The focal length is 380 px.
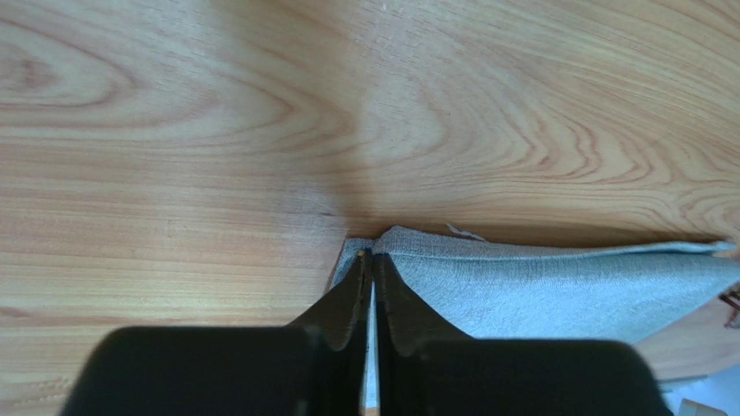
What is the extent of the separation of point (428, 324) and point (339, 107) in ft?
0.201

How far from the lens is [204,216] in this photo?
4.92 inches

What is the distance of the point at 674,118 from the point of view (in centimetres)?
13.4

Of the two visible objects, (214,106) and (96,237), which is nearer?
(214,106)

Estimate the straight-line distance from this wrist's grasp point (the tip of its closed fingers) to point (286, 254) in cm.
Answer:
3.5

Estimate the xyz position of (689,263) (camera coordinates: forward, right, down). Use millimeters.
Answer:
(217, 184, 30)

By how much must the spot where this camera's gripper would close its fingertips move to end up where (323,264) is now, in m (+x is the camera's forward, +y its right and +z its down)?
(0.012, -0.021, 0.004)

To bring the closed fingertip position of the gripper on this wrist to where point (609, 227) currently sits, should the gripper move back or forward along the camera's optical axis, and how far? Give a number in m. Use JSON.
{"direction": "forward", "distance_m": 0.039}

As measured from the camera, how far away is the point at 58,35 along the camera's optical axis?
0.251ft

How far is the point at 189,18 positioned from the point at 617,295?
0.244 m

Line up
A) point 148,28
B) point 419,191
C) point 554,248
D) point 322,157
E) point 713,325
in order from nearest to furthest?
point 148,28 → point 322,157 → point 419,191 → point 554,248 → point 713,325

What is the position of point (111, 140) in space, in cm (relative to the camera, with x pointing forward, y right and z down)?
(9.7, -6.9, -1.9)

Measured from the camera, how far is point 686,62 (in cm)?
11.5

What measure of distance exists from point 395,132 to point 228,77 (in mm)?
48

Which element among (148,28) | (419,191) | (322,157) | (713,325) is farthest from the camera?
(713,325)

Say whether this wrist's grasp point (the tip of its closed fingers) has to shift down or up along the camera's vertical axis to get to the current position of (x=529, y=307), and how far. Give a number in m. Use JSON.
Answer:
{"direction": "down", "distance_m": 0.035}

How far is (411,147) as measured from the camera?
12.0 centimetres

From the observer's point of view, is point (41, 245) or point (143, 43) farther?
point (41, 245)

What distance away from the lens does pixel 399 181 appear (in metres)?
0.131

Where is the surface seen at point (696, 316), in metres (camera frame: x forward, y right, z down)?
(0.362, 0.313, 0.102)

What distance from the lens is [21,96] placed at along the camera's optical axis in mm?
84

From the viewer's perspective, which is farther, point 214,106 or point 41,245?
point 41,245

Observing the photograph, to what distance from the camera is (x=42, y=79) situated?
82 millimetres

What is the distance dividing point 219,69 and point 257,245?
0.072 m

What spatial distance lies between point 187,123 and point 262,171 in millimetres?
25

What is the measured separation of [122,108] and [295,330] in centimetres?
8.7

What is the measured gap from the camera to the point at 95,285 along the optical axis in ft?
0.462
